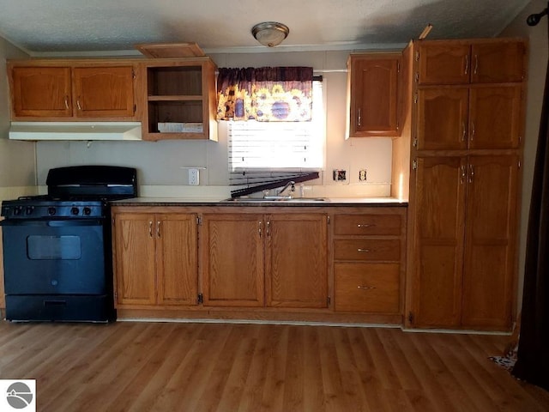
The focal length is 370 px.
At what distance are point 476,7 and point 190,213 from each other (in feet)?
8.20

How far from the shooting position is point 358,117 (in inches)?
115

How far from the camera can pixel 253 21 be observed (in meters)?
2.75

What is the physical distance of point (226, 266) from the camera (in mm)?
2791

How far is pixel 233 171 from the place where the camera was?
3.35m

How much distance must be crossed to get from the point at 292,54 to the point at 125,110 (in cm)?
150

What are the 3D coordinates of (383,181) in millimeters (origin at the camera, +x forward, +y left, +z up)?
(3248, -964, 215)

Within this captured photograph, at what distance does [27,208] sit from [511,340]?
3480 mm

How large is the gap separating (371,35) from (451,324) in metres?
2.32

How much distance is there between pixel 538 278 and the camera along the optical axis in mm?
1936

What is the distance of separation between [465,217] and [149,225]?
2294 millimetres

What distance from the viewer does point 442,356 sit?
7.63 feet

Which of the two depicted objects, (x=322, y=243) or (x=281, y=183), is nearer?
(x=322, y=243)

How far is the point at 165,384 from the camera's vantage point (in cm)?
201

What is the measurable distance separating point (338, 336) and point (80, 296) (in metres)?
1.96

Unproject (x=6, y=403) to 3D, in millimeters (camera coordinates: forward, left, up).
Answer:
(1808, 1315, -970)

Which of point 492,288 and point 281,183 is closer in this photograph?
point 492,288

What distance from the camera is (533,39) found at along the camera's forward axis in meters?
2.43

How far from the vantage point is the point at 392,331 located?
2693mm

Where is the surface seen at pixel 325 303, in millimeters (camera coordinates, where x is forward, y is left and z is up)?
(2762, -382, -730)
